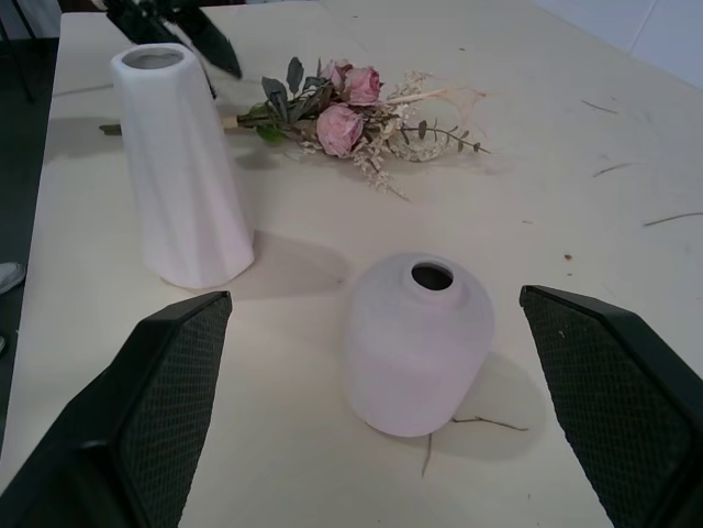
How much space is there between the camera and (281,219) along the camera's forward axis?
0.36 meters

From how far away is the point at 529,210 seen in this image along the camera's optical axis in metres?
0.39

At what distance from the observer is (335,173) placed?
0.41 metres

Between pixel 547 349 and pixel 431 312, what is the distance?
9.7cm

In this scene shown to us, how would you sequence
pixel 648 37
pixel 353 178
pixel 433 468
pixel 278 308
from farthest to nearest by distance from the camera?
pixel 648 37 → pixel 353 178 → pixel 278 308 → pixel 433 468

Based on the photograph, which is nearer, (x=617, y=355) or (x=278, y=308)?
(x=617, y=355)

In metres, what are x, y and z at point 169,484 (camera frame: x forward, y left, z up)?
(0.068, 0.028, -0.035)

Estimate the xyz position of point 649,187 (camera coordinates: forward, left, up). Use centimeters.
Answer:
(42.5, -30.1, 7.4)

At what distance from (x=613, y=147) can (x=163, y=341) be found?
1.750ft

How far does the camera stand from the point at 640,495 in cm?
6.4

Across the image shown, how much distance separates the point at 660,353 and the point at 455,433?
7.33 inches

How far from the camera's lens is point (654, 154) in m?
0.47

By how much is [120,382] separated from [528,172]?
0.43 m

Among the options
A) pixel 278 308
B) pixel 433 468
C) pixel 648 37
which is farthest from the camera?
pixel 648 37

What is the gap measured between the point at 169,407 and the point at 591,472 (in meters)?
0.07

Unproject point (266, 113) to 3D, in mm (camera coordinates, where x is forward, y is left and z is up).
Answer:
(394, 71, 135)

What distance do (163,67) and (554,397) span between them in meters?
0.24

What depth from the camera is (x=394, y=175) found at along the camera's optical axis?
40.8 cm

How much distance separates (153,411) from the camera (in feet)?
0.21

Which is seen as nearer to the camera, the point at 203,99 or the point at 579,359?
the point at 579,359

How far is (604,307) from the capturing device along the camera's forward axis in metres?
0.08

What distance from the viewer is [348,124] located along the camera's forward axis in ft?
1.19

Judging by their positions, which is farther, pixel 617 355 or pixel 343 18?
pixel 343 18
